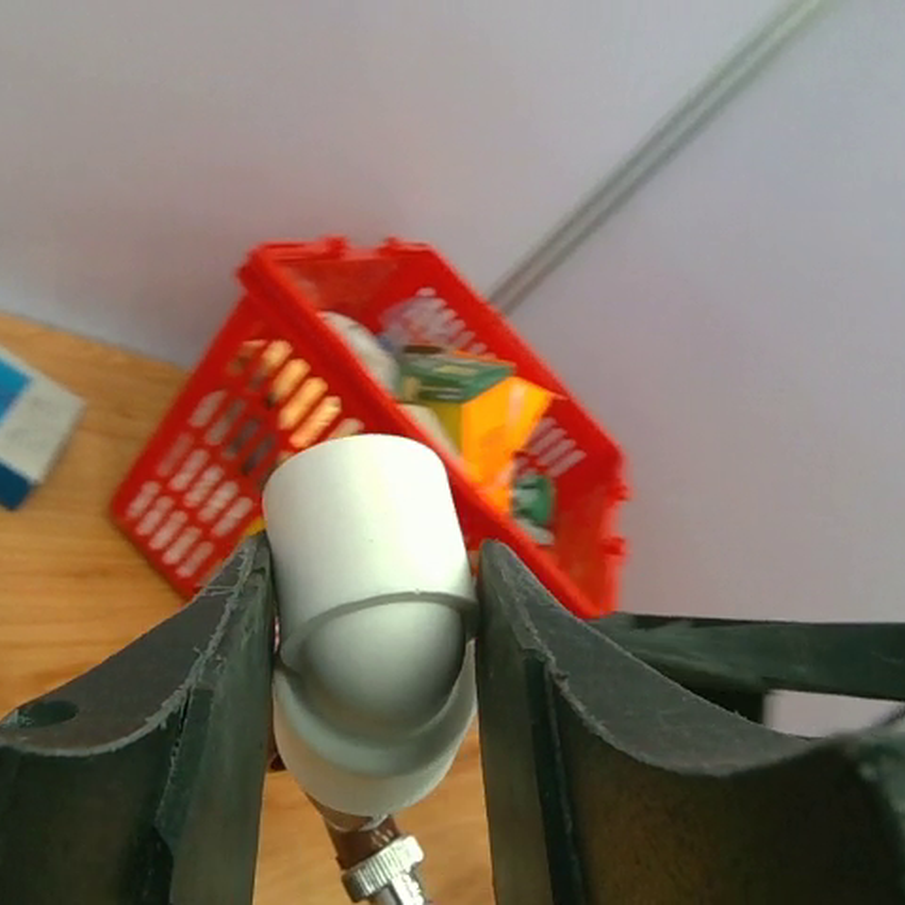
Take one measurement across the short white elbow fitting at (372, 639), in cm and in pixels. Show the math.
True size ≈ 6.4 cm
Endpoints: (362, 436), (381, 814)
Size in the image = sqrt((381 - 362)^2 + (814 - 436)^2) = 378 px
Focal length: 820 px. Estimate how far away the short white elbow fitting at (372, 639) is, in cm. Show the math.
Distance = focal length * true size / size in the image = 820 * 6.4 / 378 = 13.9 cm
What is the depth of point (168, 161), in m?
0.679
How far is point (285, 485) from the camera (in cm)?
13.7
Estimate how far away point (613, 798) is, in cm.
6.0
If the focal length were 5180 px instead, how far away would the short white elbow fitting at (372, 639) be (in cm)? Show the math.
Distance = focal length * true size / size in the image = 5180 * 6.4 / 378 = 87.7 cm
